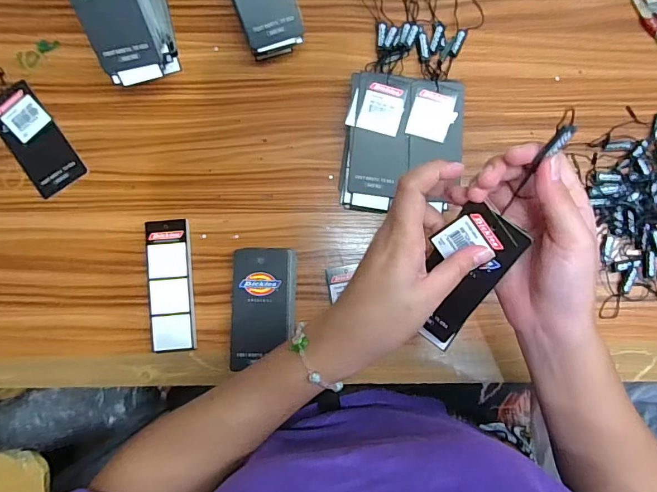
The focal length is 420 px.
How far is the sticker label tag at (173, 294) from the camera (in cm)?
39.1
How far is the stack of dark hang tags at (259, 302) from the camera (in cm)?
38.7
